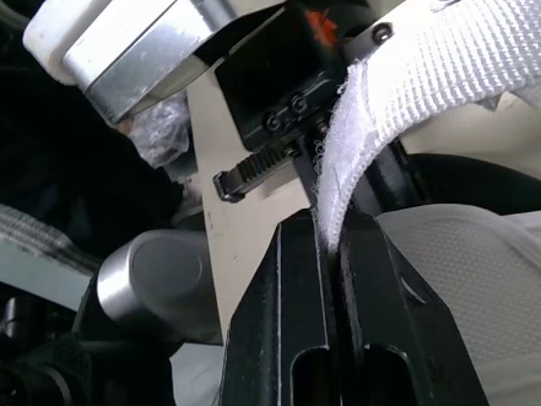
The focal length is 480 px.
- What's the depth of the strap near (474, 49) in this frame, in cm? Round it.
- That's 7 centimetres.
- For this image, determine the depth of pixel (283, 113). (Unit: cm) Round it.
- About 14 centimetres.
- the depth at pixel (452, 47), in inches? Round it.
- The camera is 3 inches from pixel (452, 47).
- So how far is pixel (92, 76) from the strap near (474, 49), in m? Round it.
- It's about 0.08 metres.
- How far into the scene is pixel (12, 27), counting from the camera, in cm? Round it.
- Around 24 centimetres.
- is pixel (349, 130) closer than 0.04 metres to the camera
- no
